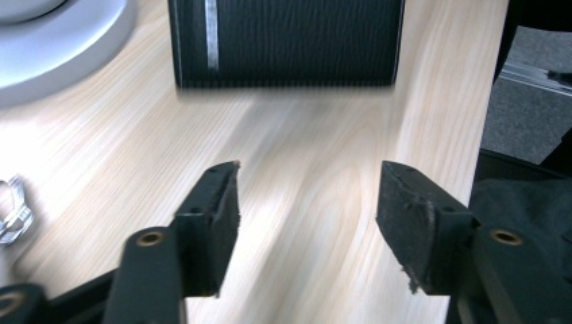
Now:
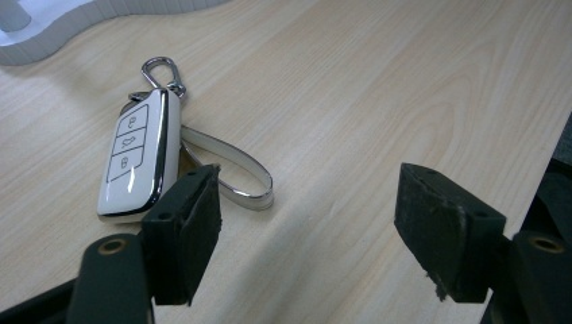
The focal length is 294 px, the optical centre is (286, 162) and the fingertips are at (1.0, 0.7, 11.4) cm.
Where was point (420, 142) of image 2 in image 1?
[327, 224]
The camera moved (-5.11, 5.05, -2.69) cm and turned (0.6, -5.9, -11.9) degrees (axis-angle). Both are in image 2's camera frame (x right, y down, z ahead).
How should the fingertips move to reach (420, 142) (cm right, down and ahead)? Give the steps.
Match in image 1: (327, 224)
Lens distortion: small
Without the rotation = (327, 224) rotated by (-0.6, 5.9, 11.9) degrees = (344, 239)
Parallax in y = 239 − 142 = 97 px
Pixels from centre = 239 − 162 = 77 px
Depth = (focal length × move down − pixels from centre × move ahead) / parallax = (294 × 5.05 − 77 × (-2.69)) / 97 = (1484.7 − (-207.13)) / 97 = 1691.83 / 97 = 17.4 cm
Right of the camera = (x − centre x) × depth / focal length = (420 − 286) × 17.4 / 294 = 7.9 cm
Down from the camera = (y − centre y) × depth / focal length = (142 − 162) × 17.4 / 294 = -1.2 cm
Offset = (right, down, depth) − fingertips = (7.9, -1.2, 17.4) − (1.0, 0.7, 11.4) = (6.9, -1.9, 6.0) cm
Between the fingers? no
